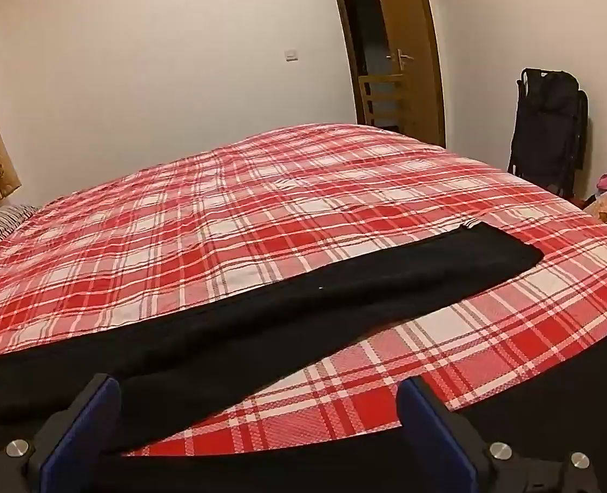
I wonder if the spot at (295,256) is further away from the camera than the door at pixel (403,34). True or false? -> False.
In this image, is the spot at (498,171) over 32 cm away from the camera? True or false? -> True.
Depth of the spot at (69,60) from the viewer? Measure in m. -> Looking through the camera, the spot at (69,60) is about 1.530 m away.
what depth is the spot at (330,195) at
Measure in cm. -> The camera is separated from the spot at (330,195) by 63.5 cm.
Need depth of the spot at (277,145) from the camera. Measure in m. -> The range from the camera to the spot at (277,145) is 1.190 m.
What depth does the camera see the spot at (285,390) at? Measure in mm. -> Looking through the camera, the spot at (285,390) is about 255 mm away.
